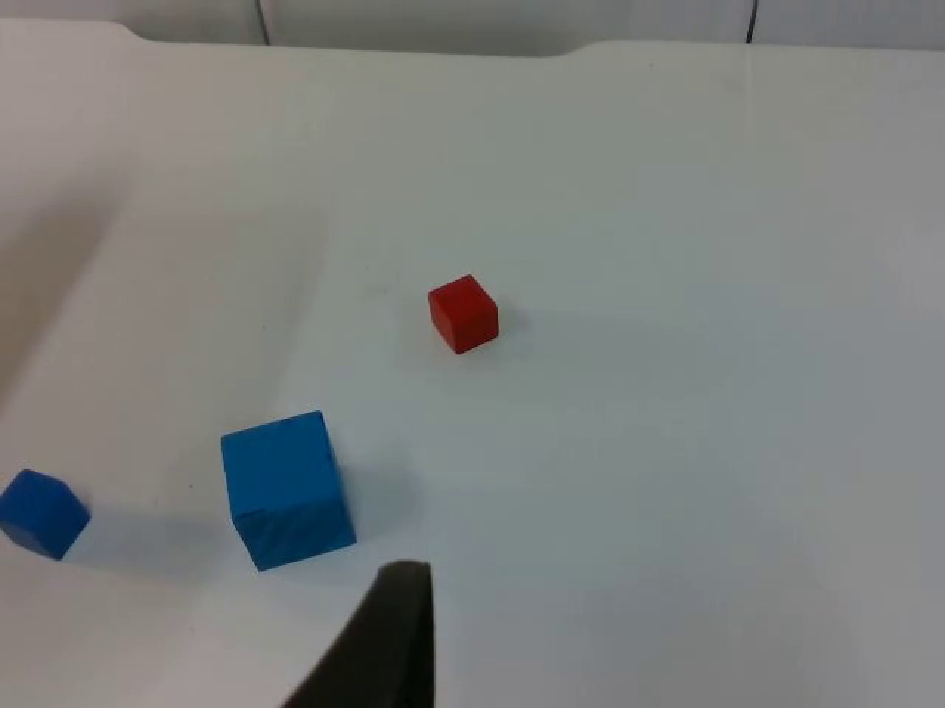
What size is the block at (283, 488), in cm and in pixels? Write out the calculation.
Real size ≈ 6.7 cm
Endpoints: (266, 423), (301, 557)
Apparent size = √((301 - 266)² + (557 - 423)²) = 138 px
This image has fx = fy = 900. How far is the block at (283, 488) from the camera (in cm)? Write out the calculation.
Depth = focal length · real size / apparent size = 900 · 6.7 / 138 = 43.7 cm
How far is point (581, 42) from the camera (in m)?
0.734
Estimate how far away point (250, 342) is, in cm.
53.1
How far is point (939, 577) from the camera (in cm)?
41.2
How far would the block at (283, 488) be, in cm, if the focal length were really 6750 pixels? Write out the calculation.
Depth = focal length · real size / apparent size = 6750 · 6.7 / 138 = 327.7 cm
